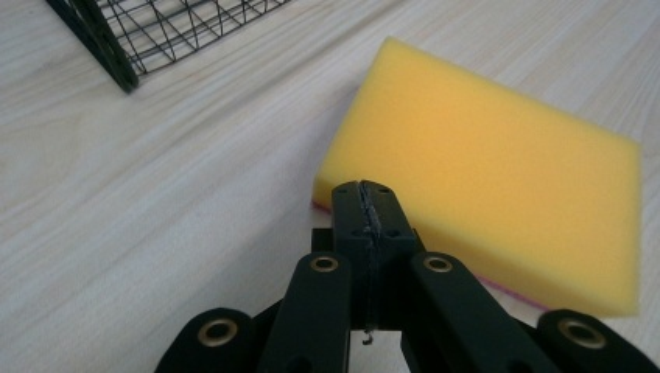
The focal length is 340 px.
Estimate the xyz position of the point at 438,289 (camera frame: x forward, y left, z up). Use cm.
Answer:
(6.3, -2.0, -1.9)

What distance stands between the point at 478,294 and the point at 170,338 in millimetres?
101

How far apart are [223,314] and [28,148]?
12.9 centimetres

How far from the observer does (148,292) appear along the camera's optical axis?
0.386 feet

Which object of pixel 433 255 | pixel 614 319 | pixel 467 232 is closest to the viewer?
pixel 433 255

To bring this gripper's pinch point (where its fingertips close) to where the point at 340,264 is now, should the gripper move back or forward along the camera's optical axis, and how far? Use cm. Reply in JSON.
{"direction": "back", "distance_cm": 4.2}

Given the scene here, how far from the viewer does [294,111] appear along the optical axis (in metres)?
0.15

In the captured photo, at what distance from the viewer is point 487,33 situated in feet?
0.62

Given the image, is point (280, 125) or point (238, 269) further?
point (280, 125)

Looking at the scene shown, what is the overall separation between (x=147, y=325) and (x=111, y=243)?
0.109ft

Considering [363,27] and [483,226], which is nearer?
[483,226]

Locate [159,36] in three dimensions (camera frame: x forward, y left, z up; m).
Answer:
(0.161, 0.082, 0.072)

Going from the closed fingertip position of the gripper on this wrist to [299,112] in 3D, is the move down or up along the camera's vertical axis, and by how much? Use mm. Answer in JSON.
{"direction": "up", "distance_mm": 41}

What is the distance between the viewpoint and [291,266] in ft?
0.41

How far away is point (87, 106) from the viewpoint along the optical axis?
142 mm

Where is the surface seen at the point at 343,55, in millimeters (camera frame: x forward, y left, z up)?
(169, -7, 66)

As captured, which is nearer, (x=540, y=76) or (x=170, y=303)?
(x=170, y=303)

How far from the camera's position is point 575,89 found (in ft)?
0.59

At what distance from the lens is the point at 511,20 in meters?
0.19

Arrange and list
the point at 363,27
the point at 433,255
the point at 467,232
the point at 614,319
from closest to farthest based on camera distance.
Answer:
the point at 433,255, the point at 467,232, the point at 614,319, the point at 363,27

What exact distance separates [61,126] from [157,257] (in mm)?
71

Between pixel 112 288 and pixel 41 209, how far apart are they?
0.04 m

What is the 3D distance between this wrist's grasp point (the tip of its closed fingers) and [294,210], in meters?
0.03

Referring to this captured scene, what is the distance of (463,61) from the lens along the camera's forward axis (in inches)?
6.97

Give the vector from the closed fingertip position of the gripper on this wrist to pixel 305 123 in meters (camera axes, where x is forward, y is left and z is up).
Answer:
(0.038, 0.020, 0.036)

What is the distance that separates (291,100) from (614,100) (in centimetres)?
17.1

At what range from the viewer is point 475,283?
0.212ft
